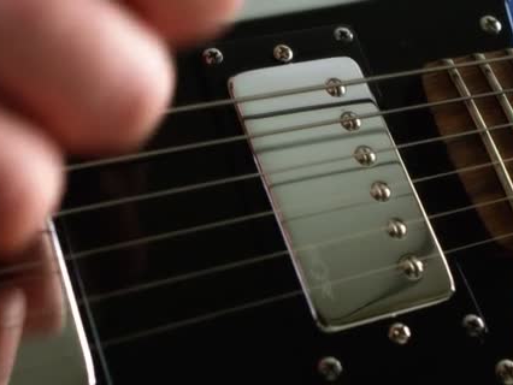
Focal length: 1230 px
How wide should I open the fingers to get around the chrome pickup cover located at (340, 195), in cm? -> 3.3
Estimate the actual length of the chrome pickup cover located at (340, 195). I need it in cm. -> 6.8
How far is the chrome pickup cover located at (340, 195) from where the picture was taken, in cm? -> 30.6
